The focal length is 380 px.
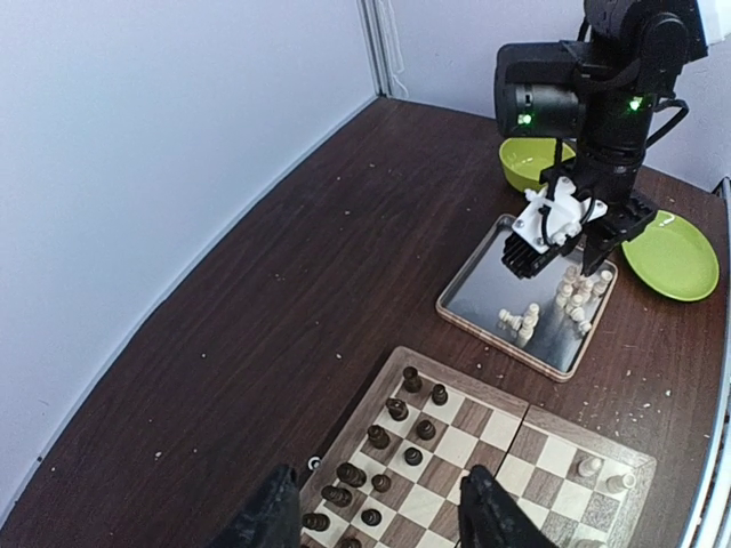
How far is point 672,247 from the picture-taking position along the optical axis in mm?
410

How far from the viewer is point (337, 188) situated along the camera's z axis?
1.933 feet

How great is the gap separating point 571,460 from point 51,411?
2.192 ft

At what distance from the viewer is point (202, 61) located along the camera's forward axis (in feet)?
1.455

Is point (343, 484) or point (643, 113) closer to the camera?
point (643, 113)

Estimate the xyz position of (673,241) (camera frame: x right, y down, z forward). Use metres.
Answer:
(0.404, -0.060, 0.414)

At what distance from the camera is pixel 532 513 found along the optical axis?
0.878ft

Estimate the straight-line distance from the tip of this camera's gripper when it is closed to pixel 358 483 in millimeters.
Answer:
245

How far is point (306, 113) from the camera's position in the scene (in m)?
0.654

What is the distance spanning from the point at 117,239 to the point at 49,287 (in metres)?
0.117

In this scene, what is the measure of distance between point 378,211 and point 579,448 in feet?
1.301

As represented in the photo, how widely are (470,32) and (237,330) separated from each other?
0.644 m

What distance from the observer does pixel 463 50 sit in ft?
2.072

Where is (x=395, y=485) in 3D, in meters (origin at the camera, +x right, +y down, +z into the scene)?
(0.017, 0.175, 0.305)

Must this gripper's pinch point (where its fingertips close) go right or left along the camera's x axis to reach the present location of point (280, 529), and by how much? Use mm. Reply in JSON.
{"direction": "left", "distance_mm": 23}

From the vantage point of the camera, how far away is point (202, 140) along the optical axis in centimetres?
50.3

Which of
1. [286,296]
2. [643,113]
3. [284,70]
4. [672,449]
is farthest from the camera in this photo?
[284,70]

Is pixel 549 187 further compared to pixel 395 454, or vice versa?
pixel 395 454

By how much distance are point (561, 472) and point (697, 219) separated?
444 mm

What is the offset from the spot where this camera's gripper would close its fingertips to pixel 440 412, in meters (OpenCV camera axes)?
(0.058, 0.064, 0.244)

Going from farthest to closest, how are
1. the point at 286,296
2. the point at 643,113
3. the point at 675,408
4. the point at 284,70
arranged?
1. the point at 284,70
2. the point at 286,296
3. the point at 675,408
4. the point at 643,113

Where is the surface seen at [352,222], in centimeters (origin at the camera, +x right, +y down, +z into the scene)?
(-3.3, -9.0, 53.9)

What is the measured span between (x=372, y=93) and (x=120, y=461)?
32.62 inches

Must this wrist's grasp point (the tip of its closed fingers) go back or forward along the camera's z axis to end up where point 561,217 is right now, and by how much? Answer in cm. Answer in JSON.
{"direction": "forward", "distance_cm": 18.6}

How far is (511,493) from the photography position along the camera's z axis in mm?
281

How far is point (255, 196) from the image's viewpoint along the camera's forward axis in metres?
0.630

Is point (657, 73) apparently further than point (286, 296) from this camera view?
No
